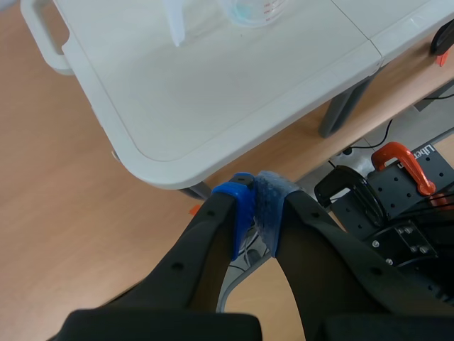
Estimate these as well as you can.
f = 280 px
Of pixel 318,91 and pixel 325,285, pixel 318,91 is lower.
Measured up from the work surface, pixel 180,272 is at 18.8 cm.
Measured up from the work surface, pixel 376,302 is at 19.2 cm.
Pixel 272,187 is 14.3 cm above the work surface.
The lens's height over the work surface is 25.6 cm.
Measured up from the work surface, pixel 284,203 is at 15.1 cm.
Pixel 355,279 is 18.6 cm above the work surface.
